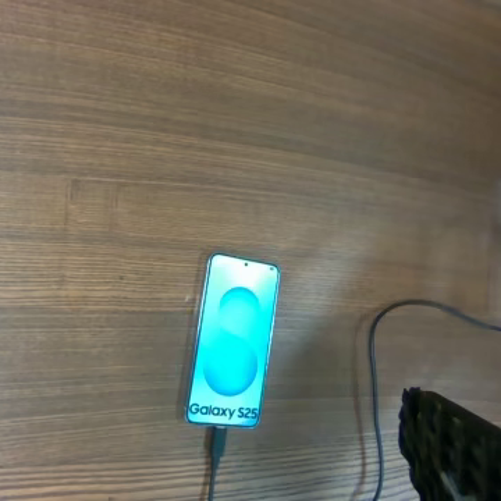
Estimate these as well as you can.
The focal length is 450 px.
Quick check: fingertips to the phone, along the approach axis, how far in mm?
249 mm
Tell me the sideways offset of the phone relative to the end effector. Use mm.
right: 30 mm
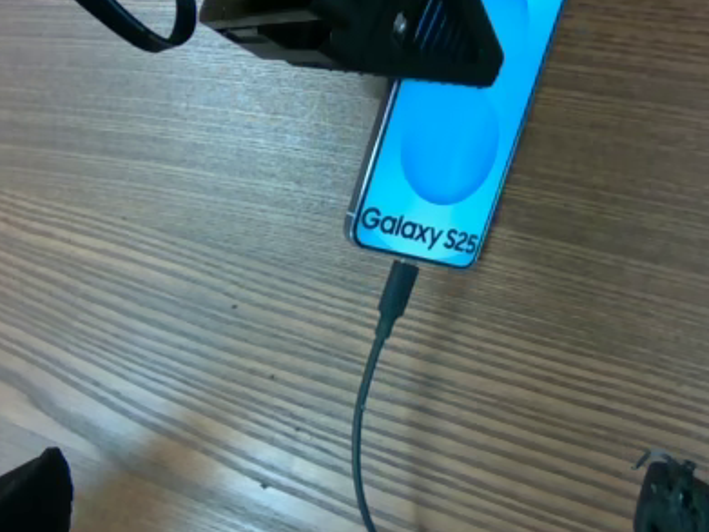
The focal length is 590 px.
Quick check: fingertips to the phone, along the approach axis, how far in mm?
191 mm
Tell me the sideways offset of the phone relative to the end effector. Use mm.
right: 32 mm
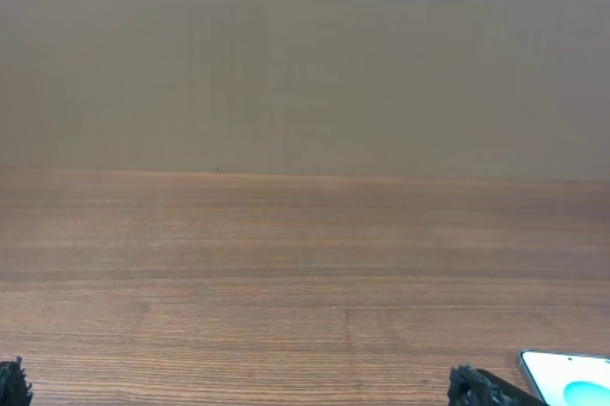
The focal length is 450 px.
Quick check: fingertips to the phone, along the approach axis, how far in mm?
160 mm
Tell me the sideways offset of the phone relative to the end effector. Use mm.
right: 229 mm
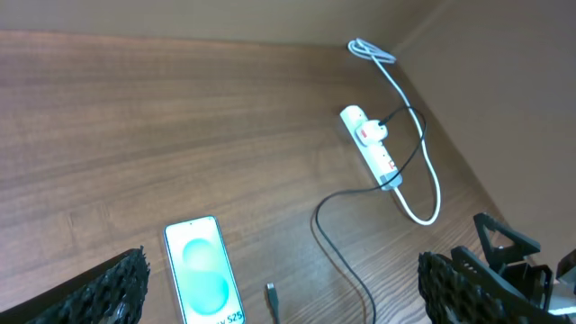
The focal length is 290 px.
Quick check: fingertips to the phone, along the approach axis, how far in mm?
185 mm
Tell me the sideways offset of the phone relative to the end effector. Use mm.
left: 101 mm
